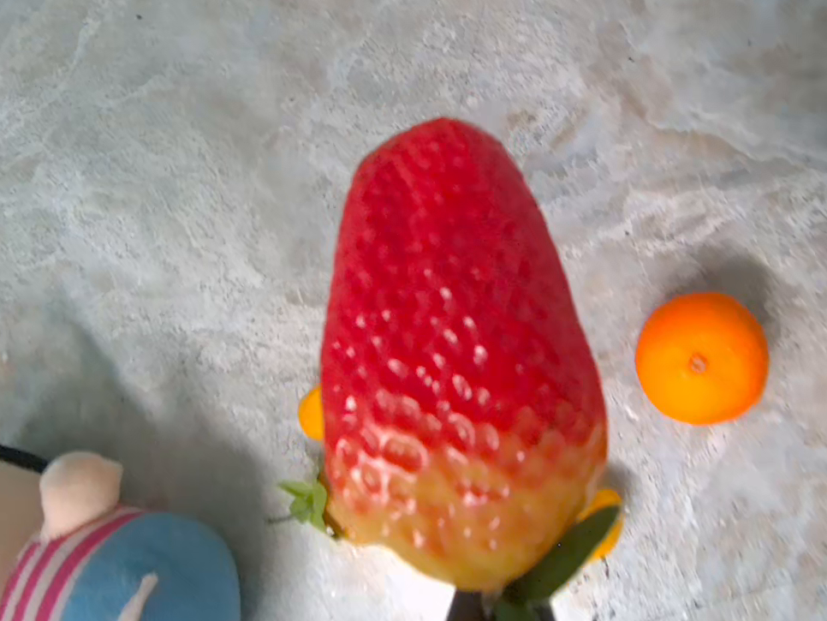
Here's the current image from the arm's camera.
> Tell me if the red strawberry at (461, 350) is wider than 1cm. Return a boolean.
True
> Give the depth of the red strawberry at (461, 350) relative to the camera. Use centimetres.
7.2cm
